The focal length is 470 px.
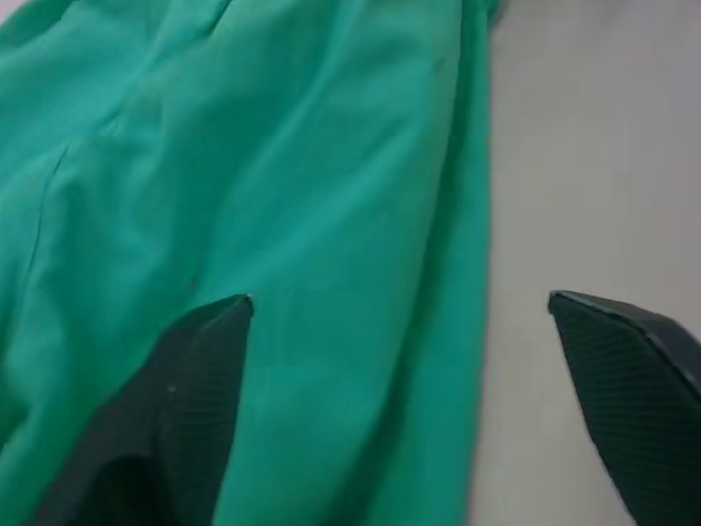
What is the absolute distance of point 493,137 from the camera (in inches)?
7.24

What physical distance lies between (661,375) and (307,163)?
4.25 inches

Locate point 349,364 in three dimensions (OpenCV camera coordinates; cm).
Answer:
(0.0, 2.6, 11.9)

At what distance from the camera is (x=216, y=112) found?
0.151m

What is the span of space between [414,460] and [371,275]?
0.050 m

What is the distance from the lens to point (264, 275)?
0.133 metres

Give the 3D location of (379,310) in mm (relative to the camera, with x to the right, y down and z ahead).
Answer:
(8, 13, 125)

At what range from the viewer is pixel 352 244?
130 millimetres

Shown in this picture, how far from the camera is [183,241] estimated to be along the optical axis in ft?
0.479

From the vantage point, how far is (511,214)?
0.164 metres

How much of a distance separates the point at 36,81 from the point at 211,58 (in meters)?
0.101

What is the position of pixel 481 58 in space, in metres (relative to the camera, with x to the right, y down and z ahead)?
(0.049, -0.077, 0.178)

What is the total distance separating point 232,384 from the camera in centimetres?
8.5

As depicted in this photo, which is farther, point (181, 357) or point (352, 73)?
point (352, 73)

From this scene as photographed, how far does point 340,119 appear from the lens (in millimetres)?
147

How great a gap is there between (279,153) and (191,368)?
0.308 ft

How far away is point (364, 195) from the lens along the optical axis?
0.443ft

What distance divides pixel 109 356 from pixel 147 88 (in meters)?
0.092

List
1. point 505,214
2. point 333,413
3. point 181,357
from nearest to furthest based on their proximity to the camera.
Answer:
point 181,357
point 333,413
point 505,214

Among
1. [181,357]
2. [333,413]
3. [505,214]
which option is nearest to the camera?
[181,357]

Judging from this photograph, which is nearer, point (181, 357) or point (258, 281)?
point (181, 357)

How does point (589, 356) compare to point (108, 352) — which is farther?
point (108, 352)

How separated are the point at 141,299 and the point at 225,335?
0.069 m
